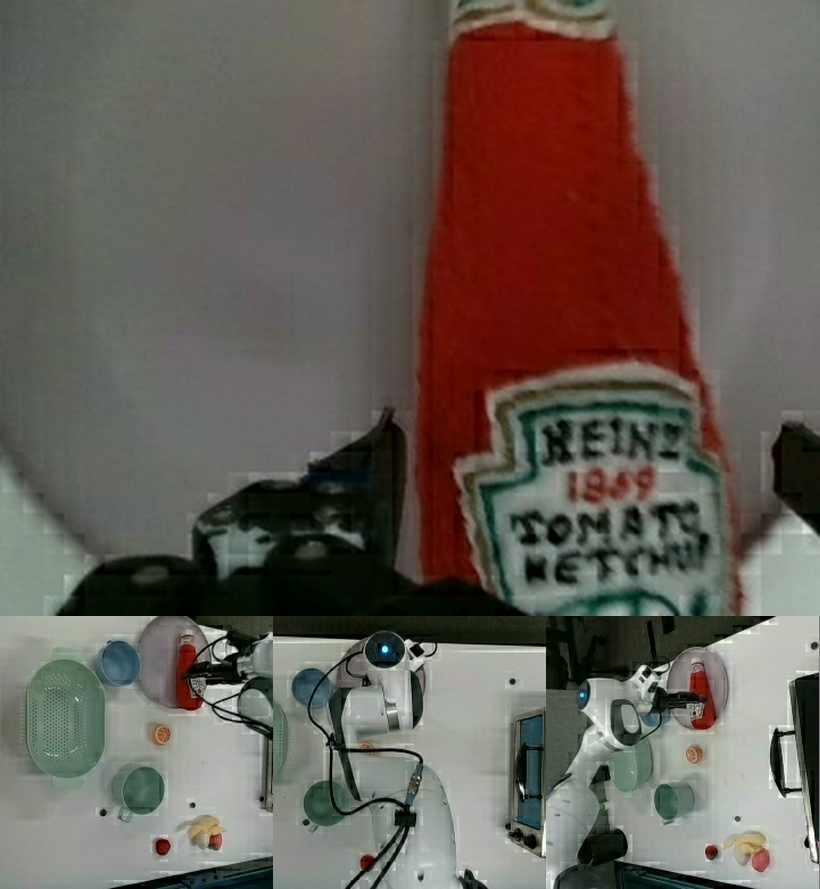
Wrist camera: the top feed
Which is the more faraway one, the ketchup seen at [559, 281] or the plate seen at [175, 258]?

the plate

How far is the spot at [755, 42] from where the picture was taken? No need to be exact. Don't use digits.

two hundred thirteen millimetres

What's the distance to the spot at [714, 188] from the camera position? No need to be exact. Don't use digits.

two hundred seventeen millimetres

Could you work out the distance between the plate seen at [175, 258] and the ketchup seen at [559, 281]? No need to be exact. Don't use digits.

one hundred eight millimetres

